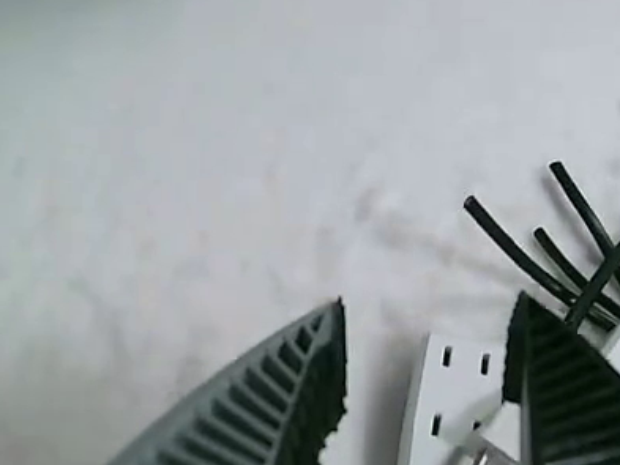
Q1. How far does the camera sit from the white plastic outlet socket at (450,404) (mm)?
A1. 209 millimeters

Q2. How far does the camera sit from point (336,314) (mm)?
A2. 125 millimeters

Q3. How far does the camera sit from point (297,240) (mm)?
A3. 240 millimeters

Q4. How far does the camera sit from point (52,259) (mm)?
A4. 237 millimeters

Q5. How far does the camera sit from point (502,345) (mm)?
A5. 215 millimeters

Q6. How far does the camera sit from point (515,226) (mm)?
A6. 241 millimeters

